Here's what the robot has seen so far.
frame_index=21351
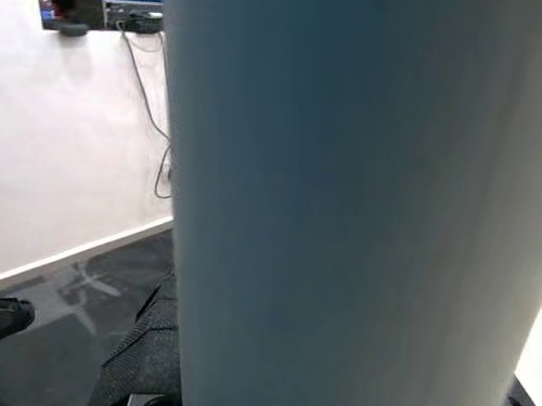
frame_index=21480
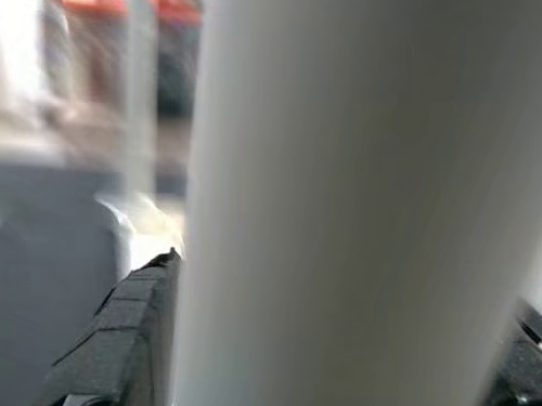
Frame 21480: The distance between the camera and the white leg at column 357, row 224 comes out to 5.3 centimeters.
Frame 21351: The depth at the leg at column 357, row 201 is 4.7 centimeters.
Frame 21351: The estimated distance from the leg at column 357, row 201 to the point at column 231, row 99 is 1.7 centimeters.
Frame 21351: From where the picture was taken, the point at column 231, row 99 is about 4.8 centimeters away.
